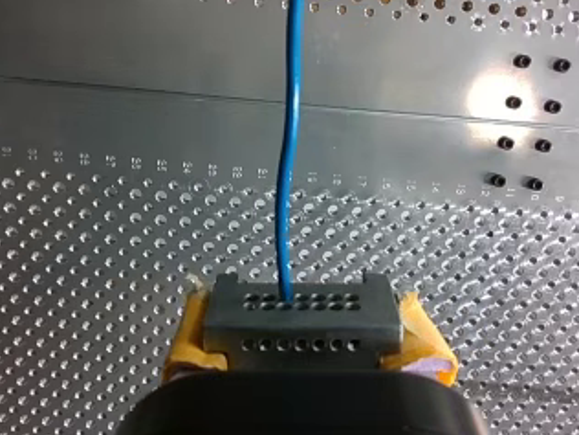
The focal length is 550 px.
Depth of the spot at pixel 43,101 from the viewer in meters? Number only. 0.425
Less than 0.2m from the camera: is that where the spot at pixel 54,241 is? nope
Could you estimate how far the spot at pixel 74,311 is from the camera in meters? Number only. 0.473
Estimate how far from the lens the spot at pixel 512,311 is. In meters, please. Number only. 0.475
